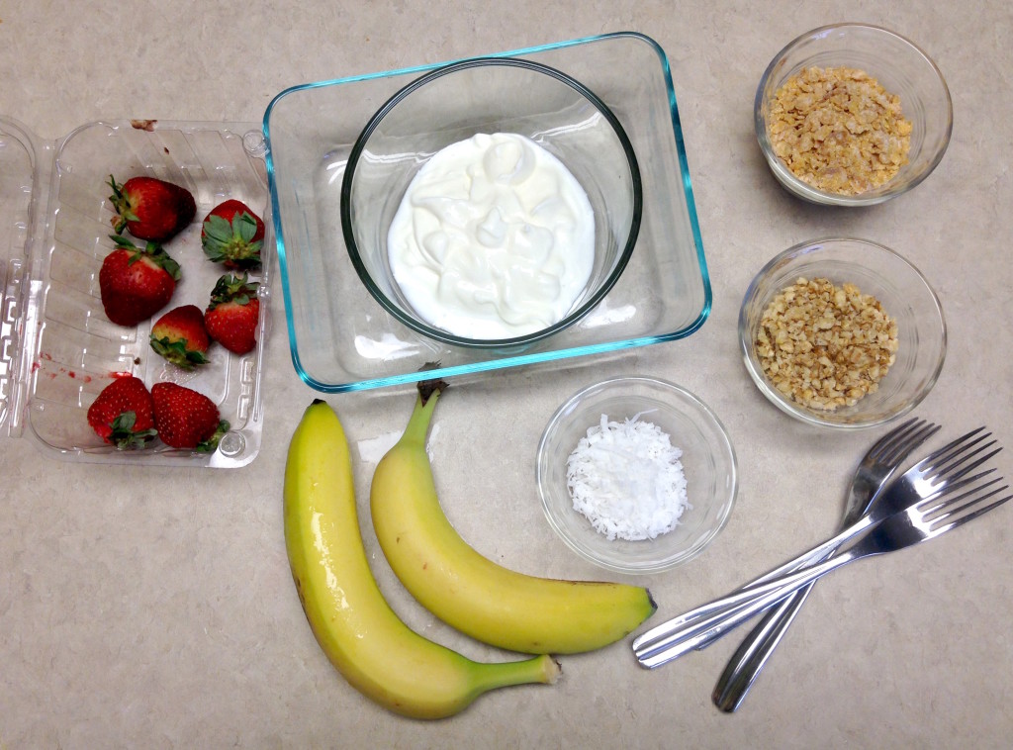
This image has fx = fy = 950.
Query: distance from camera to the cereal flake in glass bowl near (851, 115)?
Result: 45.3 cm
Query: Estimate how far from the lens the granola bowl near (842, 332) is.
Result: 44.1 cm
Query: Quick one: depth of the round glass bowl near (469, 117)?
Result: 45.0 cm
Query: How far is the yellow banana near (361, 598) from where the picture was taken?
Result: 42.7 cm
